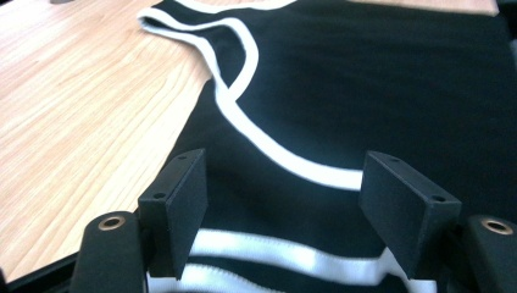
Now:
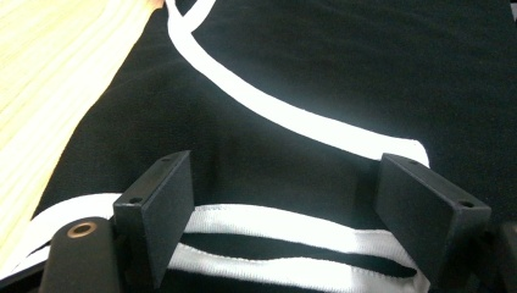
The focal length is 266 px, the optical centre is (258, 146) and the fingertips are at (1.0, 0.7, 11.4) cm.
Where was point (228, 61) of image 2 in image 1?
[265, 124]
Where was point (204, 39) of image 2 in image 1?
[245, 106]
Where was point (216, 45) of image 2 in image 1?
[255, 110]
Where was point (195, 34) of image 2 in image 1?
[238, 102]
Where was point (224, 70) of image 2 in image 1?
[261, 131]
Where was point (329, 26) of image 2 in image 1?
[353, 90]
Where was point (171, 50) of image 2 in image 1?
[218, 116]
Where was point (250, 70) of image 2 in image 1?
[283, 131]
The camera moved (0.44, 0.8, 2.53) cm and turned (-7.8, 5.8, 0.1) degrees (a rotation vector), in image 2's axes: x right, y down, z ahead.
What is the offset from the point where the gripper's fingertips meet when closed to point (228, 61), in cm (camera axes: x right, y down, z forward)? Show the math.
Match in image 1: (265, 124)
Lens distortion: small
With the camera's turn undone = (265, 124) rotated by (7.8, -5.8, -0.1) degrees = (238, 87)
Shift in y = 87 − 61 = 26 px
Pixels from centre = 87 − 146 = -59 px
Depth = (focal length × move down − pixels from centre × move ahead) / shift = (266 × 0.8 − (-59) × 2.53) / 26 = (212.8 − (-149.27)) / 26 = 362.07 / 26 = 13.9 cm
Right of the camera = (x − centre x) × depth / focal length = (228 − 258) × 13.9 / 266 = -1.6 cm
Down from the camera = (y − centre y) × depth / focal length = (61 − 146) × 13.9 / 266 = -4.4 cm
Offset = (right, down, depth) − fingertips = (-1.6, -4.4, 13.9) − (1.0, 0.7, 11.4) = (-2.6, -5.1, 2.5) cm
Between the fingers? no
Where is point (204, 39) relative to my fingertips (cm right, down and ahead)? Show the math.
Match in image 1: (245, 106)
Lens distortion: small
With the camera's turn undone = (245, 106) rotated by (7.8, -5.8, -0.1) degrees = (217, 67)
Shift in y = 67 − 39 = 28 px
Pixels from centre = 67 − 146 = -79 px
Depth = (focal length × move down − pixels from centre × move ahead) / shift = (266 × 0.8 − (-79) × 2.53) / 28 = (212.8 − (-199.87)) / 28 = 412.67 / 28 = 14.7 cm
Right of the camera = (x − centre x) × depth / focal length = (204 − 258) × 14.7 / 266 = -3.0 cm
Down from the camera = (y − centre y) × depth / focal length = (39 − 146) × 14.7 / 266 = -5.9 cm
Offset = (right, down, depth) − fingertips = (-3.0, -5.9, 14.7) − (1.0, 0.7, 11.4) = (-4.0, -6.6, 3.3) cm
Between the fingers? no
